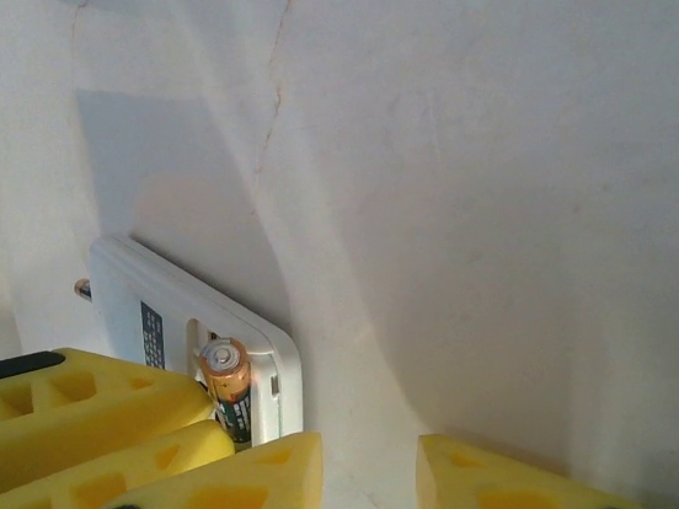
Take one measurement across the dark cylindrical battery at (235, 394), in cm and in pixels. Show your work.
Real span ≈ 2.5 cm
Edges: (216, 339), (250, 435)
Span in the image = sqrt((250 - 216)^2 + (435 - 339)^2) = 102 px
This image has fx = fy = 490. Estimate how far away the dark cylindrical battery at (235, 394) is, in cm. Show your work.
Distance from the camera = focal length * real span / span in the image = 490 * 2.5 / 102 = 12.0 cm
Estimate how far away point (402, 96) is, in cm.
8.5
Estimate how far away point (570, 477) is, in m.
0.076
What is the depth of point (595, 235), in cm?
6.6
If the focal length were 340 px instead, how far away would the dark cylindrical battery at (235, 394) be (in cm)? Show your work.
Distance from the camera = focal length * real span / span in the image = 340 * 2.5 / 102 = 8.3 cm
